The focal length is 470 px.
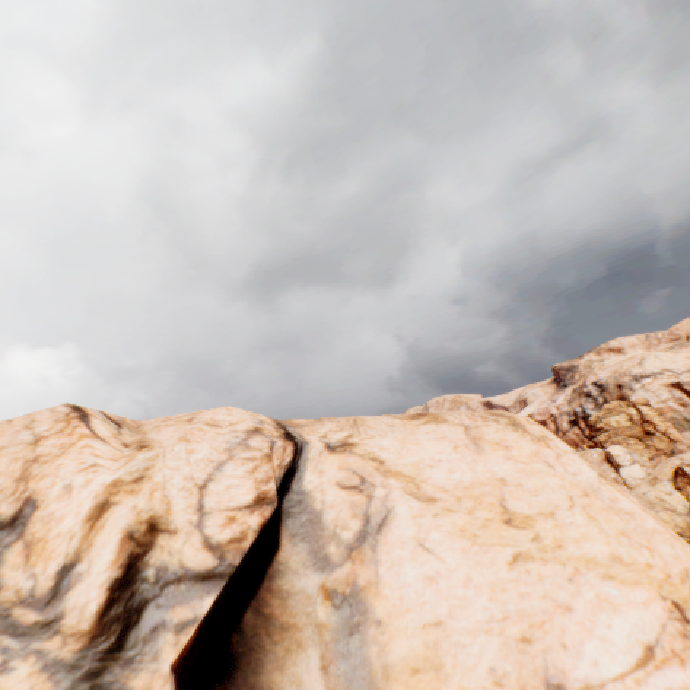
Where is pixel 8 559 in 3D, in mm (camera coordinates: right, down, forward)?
(-3704, 2379, 4713)

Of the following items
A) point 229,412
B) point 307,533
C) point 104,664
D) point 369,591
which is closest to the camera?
point 104,664

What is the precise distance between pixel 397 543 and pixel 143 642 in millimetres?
4169

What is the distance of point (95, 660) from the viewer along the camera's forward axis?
4.13 m

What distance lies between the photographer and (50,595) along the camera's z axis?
4.55 metres

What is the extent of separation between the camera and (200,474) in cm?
666

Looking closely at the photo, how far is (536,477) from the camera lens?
9.57m

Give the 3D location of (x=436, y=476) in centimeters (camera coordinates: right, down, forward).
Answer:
(169, 253, 889)

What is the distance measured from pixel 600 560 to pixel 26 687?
7972 mm

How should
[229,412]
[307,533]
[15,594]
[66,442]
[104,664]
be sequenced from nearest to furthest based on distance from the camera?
[104,664], [15,594], [66,442], [307,533], [229,412]

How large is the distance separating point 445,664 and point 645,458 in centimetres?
5017

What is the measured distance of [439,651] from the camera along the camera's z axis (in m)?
6.10

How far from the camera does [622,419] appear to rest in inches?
1971

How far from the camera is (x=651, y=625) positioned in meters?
6.92

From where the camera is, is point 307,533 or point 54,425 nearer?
point 54,425

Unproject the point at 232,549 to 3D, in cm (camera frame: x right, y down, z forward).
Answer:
(-145, 264, 574)

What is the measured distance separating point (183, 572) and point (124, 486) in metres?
1.28

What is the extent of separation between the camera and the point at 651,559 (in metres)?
7.97

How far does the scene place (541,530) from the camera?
814 centimetres

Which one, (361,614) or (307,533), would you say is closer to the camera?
(361,614)

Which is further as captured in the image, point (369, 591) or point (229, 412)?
point (229, 412)

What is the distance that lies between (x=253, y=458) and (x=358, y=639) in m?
2.97

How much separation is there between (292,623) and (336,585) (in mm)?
842
